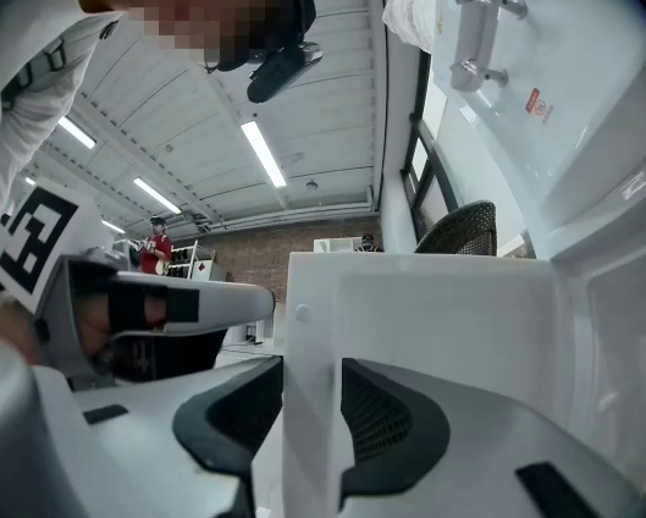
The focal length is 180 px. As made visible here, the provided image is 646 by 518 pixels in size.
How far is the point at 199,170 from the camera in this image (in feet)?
9.323

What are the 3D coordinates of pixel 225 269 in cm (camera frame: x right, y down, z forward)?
(-224.8, 21.9, 392.9)

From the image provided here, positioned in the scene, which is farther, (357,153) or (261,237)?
(261,237)

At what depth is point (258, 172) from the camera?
10.034 feet

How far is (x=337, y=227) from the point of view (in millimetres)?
3782

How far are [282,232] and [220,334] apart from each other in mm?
4000

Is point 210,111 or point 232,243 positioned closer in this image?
point 210,111

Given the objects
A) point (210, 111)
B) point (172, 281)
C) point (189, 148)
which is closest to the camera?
point (172, 281)

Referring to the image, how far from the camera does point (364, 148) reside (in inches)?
103.26

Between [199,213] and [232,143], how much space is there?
228.1cm

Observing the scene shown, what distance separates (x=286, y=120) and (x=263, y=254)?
259.9cm

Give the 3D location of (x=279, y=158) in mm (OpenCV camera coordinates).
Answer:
(-699, -1649, 2782)

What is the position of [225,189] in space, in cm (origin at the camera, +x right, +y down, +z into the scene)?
(-196.8, -143.2, 339.0)

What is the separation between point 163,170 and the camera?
8.620 ft

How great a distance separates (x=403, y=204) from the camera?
2459 millimetres

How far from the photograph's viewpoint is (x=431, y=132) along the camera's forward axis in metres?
1.586

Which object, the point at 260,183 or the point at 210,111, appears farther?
the point at 260,183

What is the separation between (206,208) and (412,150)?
13.711 ft

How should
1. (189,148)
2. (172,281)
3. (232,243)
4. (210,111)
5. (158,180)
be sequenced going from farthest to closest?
(232,243) > (158,180) > (189,148) > (210,111) > (172,281)

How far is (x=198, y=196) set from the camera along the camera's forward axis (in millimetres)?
3454

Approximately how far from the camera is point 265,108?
6.478 ft

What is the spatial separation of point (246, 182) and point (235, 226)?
1241 millimetres

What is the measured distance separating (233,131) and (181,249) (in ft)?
9.637
